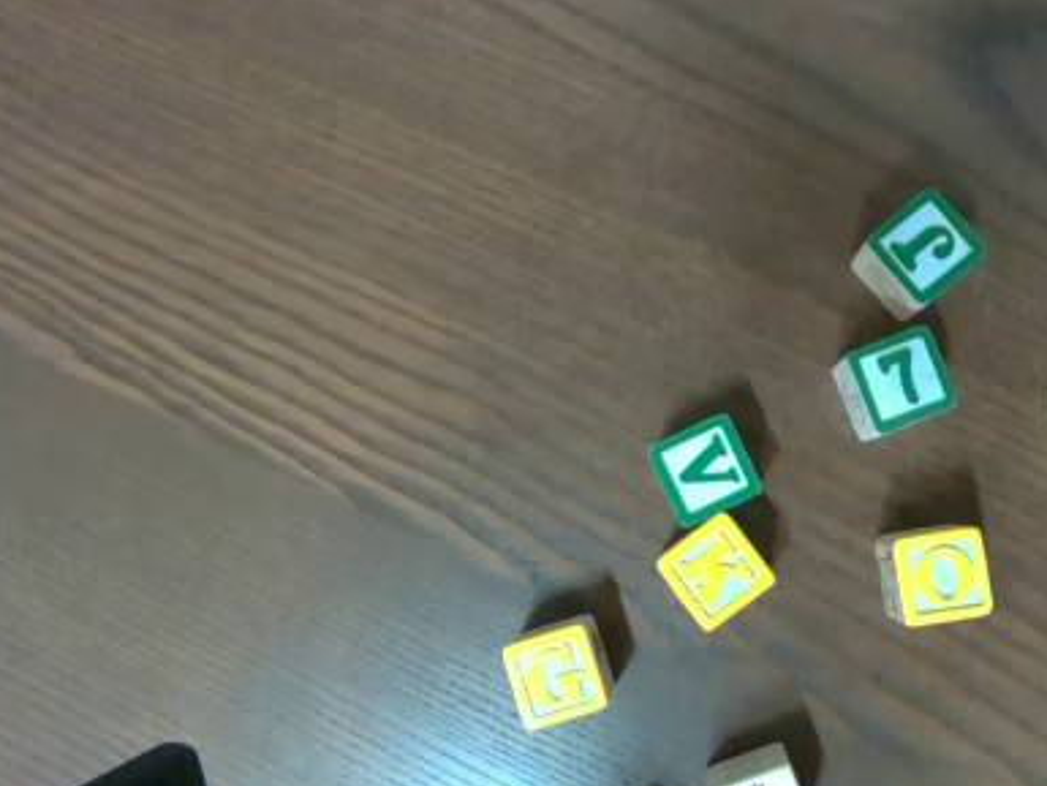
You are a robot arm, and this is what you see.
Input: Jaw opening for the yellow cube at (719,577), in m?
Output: 0.029 m
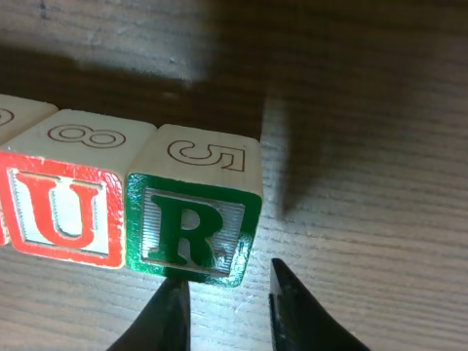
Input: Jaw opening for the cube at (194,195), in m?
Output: 0.029 m
